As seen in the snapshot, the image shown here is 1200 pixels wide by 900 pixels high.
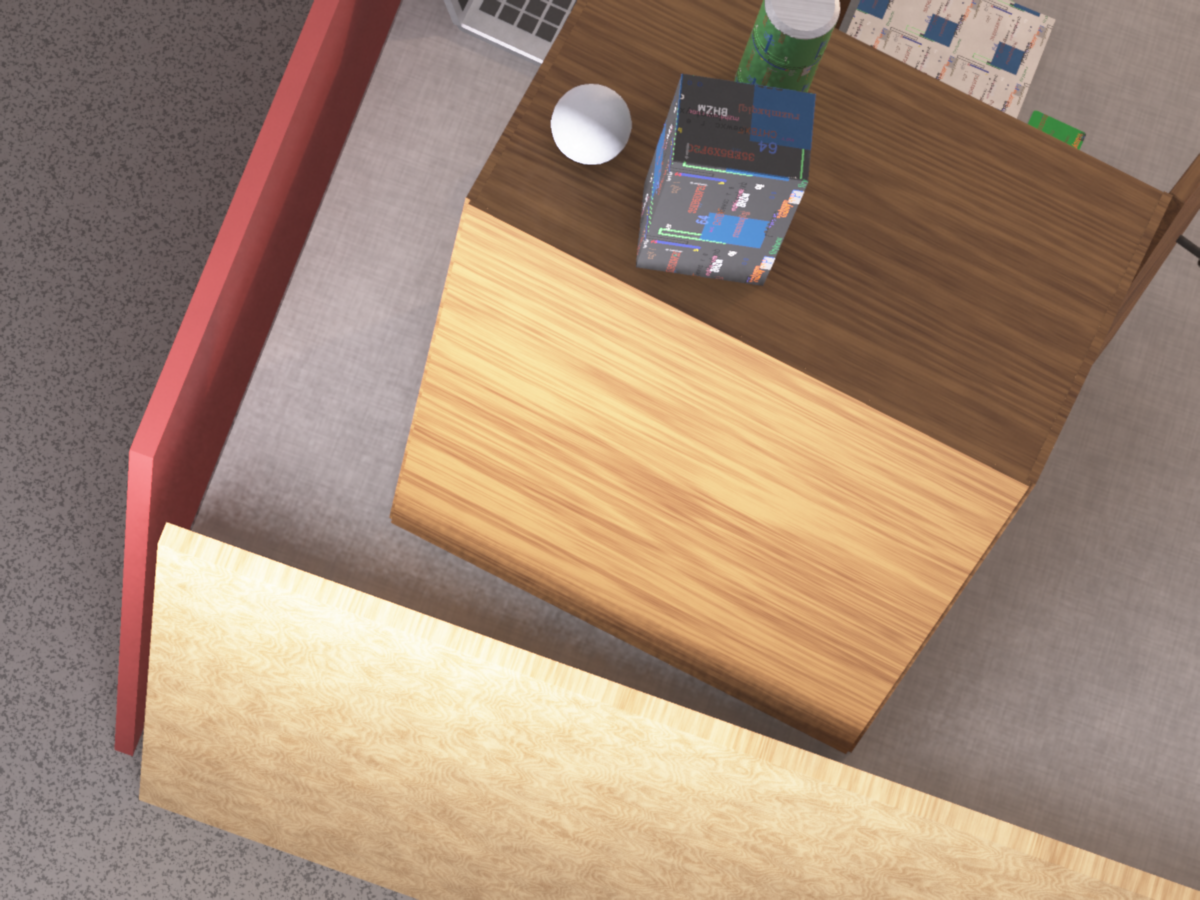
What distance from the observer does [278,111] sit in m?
3.186

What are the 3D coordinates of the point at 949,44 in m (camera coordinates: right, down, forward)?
(0.327, -0.379, 3.491)

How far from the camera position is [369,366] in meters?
3.308

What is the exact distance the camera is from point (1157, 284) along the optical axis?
3.443 m

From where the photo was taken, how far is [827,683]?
3.116 meters

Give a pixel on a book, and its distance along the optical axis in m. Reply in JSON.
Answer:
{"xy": [961, 43], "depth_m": 3.493}

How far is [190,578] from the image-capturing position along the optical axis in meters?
3.165

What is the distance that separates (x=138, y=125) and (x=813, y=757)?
134.6 cm

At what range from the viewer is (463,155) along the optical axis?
3395 millimetres

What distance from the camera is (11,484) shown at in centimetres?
393.5

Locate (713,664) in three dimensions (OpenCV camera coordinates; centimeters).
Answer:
(9.7, 18.3, 319.7)

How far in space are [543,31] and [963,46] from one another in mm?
396

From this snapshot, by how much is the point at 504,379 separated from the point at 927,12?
0.808 meters

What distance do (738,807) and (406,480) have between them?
412 mm

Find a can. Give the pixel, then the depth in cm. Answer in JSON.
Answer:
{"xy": [788, 43], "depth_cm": 259.5}

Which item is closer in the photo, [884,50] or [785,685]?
[785,685]

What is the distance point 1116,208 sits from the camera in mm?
2718

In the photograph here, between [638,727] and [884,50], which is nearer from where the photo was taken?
[638,727]

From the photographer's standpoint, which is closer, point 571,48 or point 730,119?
point 730,119
